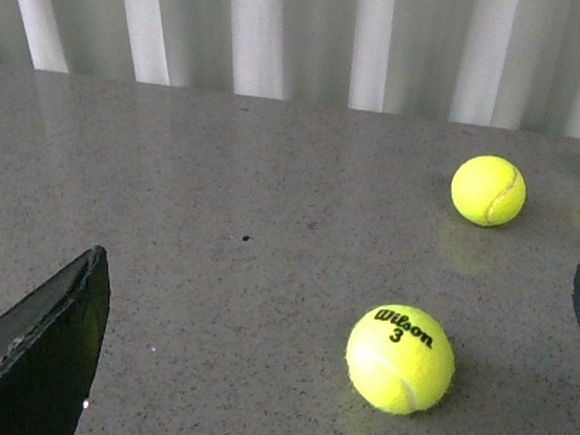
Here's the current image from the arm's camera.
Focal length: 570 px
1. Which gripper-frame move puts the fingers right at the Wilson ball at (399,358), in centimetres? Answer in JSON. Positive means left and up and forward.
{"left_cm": -6.3, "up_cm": -21.8, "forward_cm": 16.3}
